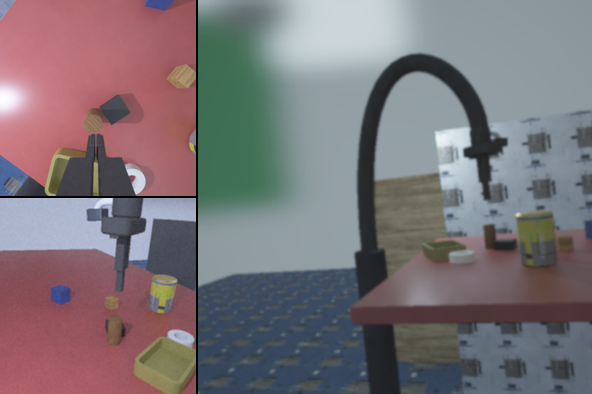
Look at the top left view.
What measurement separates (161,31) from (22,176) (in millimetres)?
1604

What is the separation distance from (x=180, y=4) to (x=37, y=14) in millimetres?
296

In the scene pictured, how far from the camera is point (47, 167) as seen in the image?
0.279 meters

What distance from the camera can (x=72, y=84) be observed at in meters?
0.265

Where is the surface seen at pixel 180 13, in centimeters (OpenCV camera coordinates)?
(17.4, -17.7, 25.9)

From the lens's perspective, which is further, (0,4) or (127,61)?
(0,4)

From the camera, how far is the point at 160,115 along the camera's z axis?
0.276m

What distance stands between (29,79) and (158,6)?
0.998 feet

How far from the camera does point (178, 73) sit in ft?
0.786

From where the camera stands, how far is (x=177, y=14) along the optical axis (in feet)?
0.851

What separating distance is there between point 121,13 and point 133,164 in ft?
1.081

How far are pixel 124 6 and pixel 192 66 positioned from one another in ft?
0.635

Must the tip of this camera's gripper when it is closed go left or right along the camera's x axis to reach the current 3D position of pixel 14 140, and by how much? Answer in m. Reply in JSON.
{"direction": "left", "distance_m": 0.181}

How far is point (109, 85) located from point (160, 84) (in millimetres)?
112

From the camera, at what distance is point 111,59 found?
0.263 meters

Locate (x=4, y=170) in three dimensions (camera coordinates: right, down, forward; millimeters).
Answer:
(-924, 719, 1224)

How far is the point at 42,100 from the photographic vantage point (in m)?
0.267

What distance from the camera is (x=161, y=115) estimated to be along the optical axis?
0.905 ft

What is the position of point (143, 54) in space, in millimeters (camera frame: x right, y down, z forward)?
(98, -93, 264)

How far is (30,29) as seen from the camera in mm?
255

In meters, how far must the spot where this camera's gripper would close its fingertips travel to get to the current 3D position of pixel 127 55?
0.196

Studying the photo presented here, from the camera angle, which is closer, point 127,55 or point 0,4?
point 127,55

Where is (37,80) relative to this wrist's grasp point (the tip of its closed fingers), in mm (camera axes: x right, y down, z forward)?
(-126, -86, 122)
